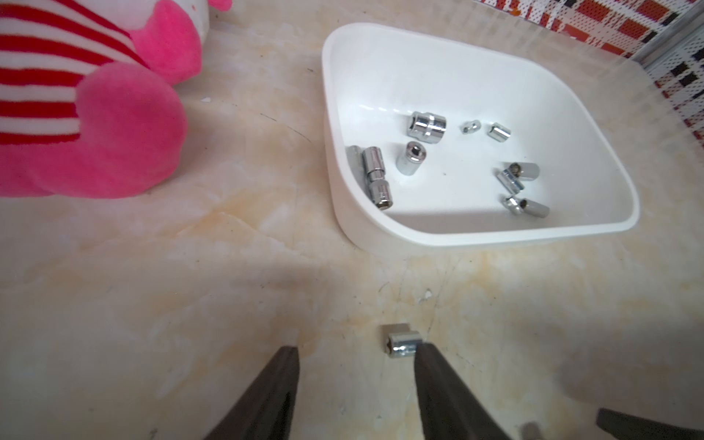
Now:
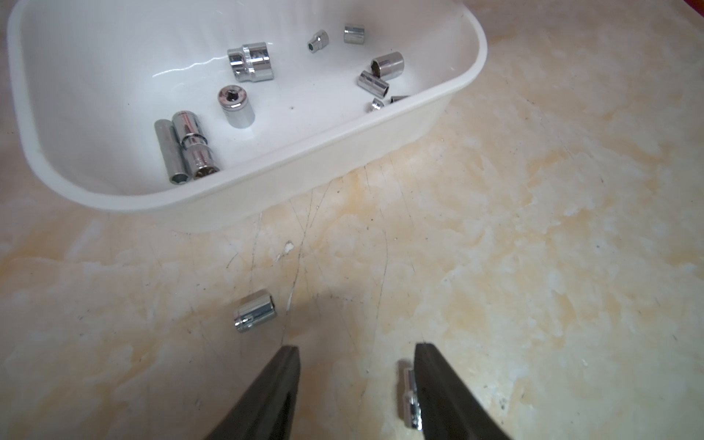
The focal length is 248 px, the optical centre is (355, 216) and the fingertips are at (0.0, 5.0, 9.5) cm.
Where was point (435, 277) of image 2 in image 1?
[541, 373]
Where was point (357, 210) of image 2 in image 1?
[484, 284]
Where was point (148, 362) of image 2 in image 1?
[308, 351]
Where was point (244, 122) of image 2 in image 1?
[408, 171]
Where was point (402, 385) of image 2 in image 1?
out of view
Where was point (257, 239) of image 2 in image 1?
[405, 277]
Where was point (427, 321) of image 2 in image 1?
[532, 412]
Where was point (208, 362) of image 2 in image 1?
[355, 372]
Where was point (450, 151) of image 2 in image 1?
[559, 262]
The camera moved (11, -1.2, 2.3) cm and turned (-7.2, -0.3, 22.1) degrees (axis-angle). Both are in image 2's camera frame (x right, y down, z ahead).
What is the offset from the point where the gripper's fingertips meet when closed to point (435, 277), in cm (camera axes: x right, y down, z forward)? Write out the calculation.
Same point in image 1: (541, 373)
Lens distortion: small
With the camera's turn undone = (541, 373) rotated by (7.2, 0.3, -22.1) degrees = (571, 258)
Parallax in x = 571 - 435 = 136 px
Pixels from centre = 571 - 355 = 216 px
Depth = (focal length * move right - pixels from centre * move ahead) / parallax = (248 * 11 - 216 * 2.3) / 136 = (2728 - 496.8) / 136 = 2231.2 / 136 = 16.4 cm
Right of the camera: about 5.3 cm
Down from the camera: about 3.7 cm
Offset = (right, down, depth) - fingertips = (5.3, 3.7, 16.4) - (0.0, 5.0, 9.5) = (5.3, -1.3, 6.9) cm
Would the fingertips close on that exact spot? no
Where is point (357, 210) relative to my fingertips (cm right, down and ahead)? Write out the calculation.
Same point in image 1: (484, 284)
Lens distortion: small
With the camera's turn undone = (484, 284) rotated by (7.2, 0.3, -22.1) degrees = (494, 200)
Parallax in x = 494 - 357 = 137 px
Pixels from centre = 494 - 355 = 139 px
Depth = (focal length * move right - pixels from centre * move ahead) / parallax = (248 * 11 - 139 * 2.3) / 137 = (2728 - 319.7) / 137 = 2408.3 / 137 = 17.6 cm
Right of the camera = (x - centre x) * depth / focal length = (357 - 355) * 17.6 / 248 = 0.1 cm
Down from the camera = (y - centre y) * depth / focal length = (210 - 216) * 17.6 / 248 = -0.4 cm
Offset = (right, down, depth) - fingertips = (0.1, -0.4, 17.6) - (0.0, 5.0, 9.5) = (0.1, -5.4, 8.1) cm
Would the fingertips close on that exact spot? no
